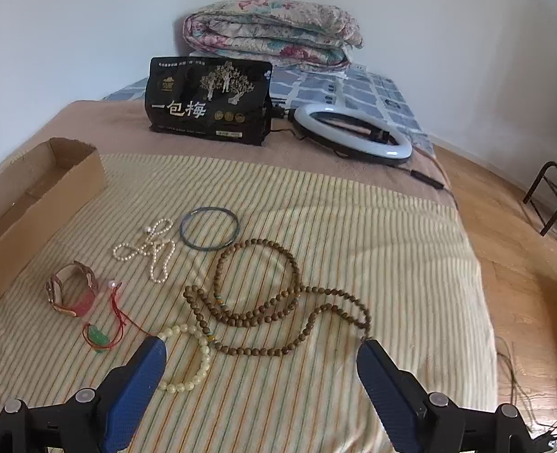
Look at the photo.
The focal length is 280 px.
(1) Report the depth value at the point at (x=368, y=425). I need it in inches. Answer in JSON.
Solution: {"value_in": 7.0}
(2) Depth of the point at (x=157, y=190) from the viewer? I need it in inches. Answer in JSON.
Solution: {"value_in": 14.2}
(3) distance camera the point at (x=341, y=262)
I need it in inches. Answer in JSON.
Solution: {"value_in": 11.9}
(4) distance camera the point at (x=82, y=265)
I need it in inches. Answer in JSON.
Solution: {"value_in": 9.4}
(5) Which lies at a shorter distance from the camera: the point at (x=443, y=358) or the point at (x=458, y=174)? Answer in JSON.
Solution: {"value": "point at (x=443, y=358)"}
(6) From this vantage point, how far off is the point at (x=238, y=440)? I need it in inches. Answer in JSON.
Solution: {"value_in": 6.5}
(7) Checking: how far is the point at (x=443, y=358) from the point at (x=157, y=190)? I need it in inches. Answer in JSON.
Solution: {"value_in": 16.0}
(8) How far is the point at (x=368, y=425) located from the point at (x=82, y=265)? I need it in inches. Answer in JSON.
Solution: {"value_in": 12.4}
